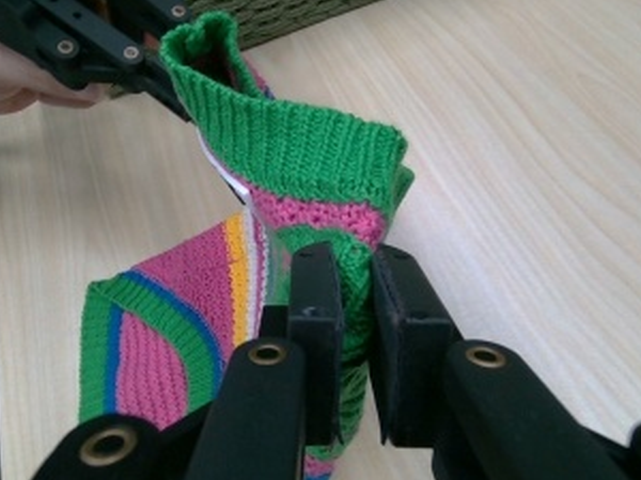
How far off is the knit @ [300, 150] from whoever took this picture?
a) 6.9 centimetres b) 12.7 centimetres
b
Is the distance from the camera to the spot at [340, 144] greater than the distance to the spot at [580, 372]?
a) No b) Yes
a
When you look at this picture and think about how far things are from the camera, which would you say is nearer, the spot at [317, 380] or the spot at [80, 278]?
a) the spot at [317, 380] b) the spot at [80, 278]
a
